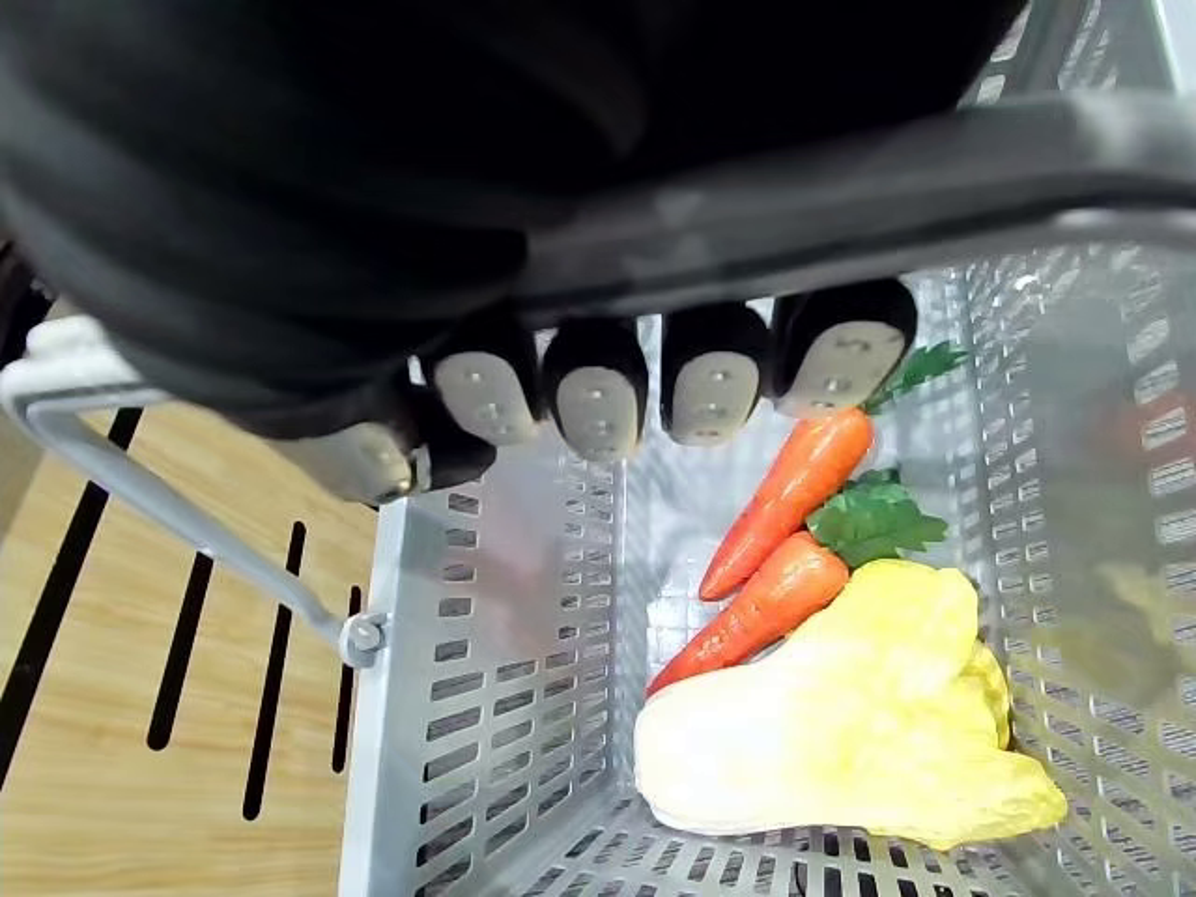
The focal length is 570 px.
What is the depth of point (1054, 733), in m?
0.20
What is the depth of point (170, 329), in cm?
5.6
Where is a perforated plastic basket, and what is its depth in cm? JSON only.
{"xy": [537, 583], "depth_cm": 27.1}
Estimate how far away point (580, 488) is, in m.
0.32
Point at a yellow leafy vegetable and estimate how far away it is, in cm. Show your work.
Pixel: (907, 752)
Endpoints: (665, 821), (1000, 677)
Size in the image = √((1000 − 665)² + (821 − 677)²) = 365 px
Actual size ≈ 16.2 cm
Depth = focal length × actual size / size in the image = 570 × 16.2 / 365 = 25.3 cm
